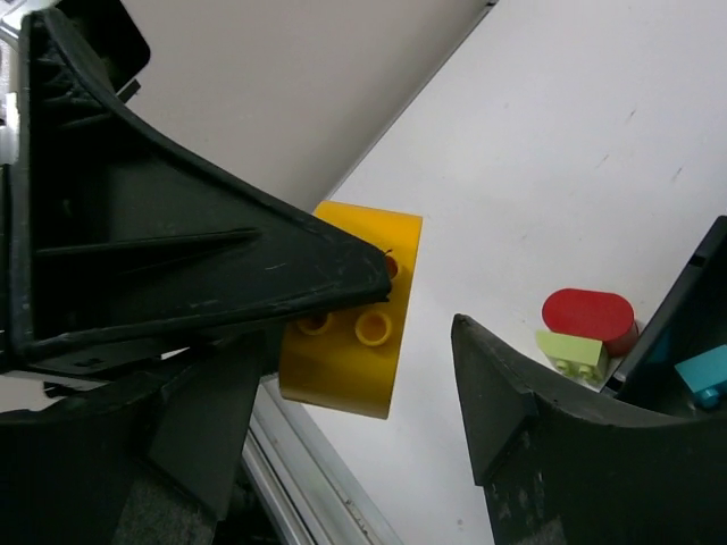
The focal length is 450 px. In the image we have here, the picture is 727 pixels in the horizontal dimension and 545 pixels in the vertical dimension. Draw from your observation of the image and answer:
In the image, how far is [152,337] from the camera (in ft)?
0.32

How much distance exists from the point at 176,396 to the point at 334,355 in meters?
0.04

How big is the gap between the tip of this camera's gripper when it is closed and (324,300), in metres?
0.04

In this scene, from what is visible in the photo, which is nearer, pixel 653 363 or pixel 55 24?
pixel 55 24

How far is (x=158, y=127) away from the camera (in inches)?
20.85

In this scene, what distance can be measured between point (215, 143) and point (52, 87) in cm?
48.7

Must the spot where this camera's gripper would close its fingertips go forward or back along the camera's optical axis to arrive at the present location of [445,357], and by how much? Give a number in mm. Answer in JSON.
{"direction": "forward", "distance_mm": 255}

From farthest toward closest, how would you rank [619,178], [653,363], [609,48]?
[609,48] → [619,178] → [653,363]

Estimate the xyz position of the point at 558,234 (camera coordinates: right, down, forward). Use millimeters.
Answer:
(169, -32, 405)

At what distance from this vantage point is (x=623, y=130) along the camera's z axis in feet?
1.39

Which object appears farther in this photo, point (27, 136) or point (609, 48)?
point (609, 48)

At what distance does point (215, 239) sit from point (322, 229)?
26 mm

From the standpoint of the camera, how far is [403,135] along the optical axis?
610 mm

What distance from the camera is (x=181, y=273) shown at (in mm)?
109

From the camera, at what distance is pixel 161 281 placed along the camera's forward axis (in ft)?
0.36

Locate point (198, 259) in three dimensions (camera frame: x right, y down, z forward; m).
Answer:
(-0.044, -0.002, 0.111)

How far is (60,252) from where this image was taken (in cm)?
9.8

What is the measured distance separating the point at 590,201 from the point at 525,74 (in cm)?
22.2

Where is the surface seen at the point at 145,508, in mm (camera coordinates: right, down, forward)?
(-39, 41, 75)

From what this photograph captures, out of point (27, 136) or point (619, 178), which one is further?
point (619, 178)

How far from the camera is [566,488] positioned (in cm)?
6.1

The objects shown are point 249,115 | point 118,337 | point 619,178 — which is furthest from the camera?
point 249,115

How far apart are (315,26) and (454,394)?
0.50 m

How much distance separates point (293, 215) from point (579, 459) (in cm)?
8.4

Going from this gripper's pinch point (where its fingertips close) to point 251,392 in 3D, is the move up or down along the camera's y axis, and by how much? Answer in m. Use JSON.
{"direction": "down", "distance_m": 0.018}

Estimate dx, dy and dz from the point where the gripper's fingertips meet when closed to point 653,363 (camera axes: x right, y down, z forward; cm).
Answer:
(17.1, 3.7, 11.1)

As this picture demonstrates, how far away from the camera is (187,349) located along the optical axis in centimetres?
10.9
